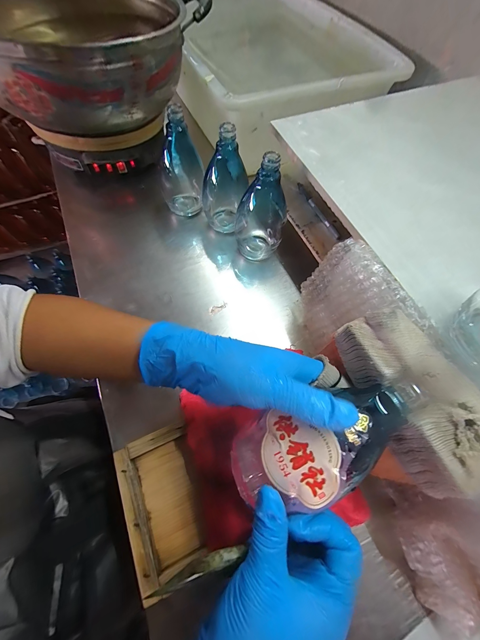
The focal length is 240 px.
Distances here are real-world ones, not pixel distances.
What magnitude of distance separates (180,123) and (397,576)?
22.95 inches

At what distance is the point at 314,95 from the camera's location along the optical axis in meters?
0.395

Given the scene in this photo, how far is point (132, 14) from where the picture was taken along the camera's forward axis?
1.540ft

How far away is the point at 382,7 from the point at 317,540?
95.2 centimetres

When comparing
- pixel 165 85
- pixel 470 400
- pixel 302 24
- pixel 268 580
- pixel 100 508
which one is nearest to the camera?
pixel 268 580

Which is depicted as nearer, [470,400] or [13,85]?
[470,400]

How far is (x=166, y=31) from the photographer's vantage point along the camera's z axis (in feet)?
1.080

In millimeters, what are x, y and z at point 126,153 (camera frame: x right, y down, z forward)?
(-198, -291, 419)

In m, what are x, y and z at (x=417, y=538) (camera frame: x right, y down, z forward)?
(0.151, 0.186, 0.204)

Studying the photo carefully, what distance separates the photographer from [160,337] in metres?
0.191

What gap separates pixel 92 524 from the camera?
0.244 meters

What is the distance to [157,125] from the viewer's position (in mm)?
434

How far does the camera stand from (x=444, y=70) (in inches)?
18.68

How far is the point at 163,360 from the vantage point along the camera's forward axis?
0.193 m

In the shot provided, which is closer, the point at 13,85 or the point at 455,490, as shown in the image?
the point at 455,490

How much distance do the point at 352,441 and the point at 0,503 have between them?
235mm

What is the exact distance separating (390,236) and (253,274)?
194mm

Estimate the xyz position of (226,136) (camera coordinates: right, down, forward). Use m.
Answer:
(-0.017, -0.239, 0.313)

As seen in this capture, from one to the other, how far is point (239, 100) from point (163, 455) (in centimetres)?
48.9

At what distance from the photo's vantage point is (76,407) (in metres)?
0.335

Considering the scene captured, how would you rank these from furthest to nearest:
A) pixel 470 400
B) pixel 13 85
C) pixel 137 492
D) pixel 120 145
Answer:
pixel 120 145 → pixel 13 85 → pixel 137 492 → pixel 470 400

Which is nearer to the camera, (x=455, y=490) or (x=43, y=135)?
(x=455, y=490)

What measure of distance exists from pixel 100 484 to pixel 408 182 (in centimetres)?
50.0
